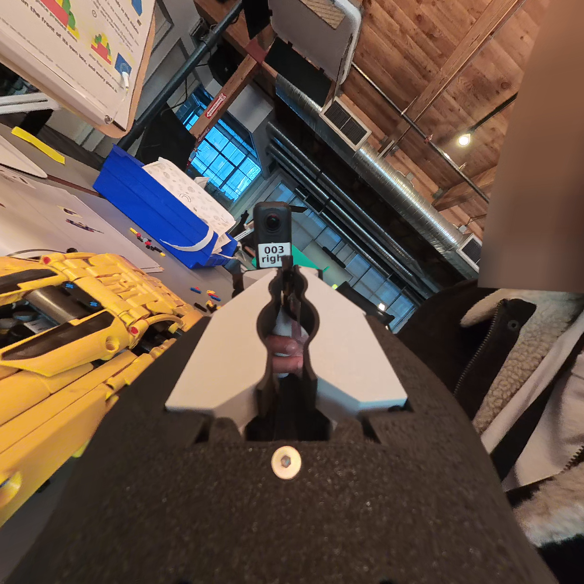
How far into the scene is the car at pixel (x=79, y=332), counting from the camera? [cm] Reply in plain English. Measured from the camera, the car at pixel (x=79, y=332) is 12.4 centimetres away.
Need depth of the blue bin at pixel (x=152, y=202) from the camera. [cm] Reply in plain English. The blue bin at pixel (x=152, y=202) has a depth from the camera of 51.8 centimetres.
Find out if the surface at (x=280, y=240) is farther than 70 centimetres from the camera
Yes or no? no
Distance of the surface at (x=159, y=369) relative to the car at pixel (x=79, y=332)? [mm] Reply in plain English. The 3D distance between the car at pixel (x=79, y=332) and the surface at (x=159, y=369) comes to 84 millimetres.
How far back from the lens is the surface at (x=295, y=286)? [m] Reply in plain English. The depth of the surface at (x=295, y=286) is 0.131 metres.
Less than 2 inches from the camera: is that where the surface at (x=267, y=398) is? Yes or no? no
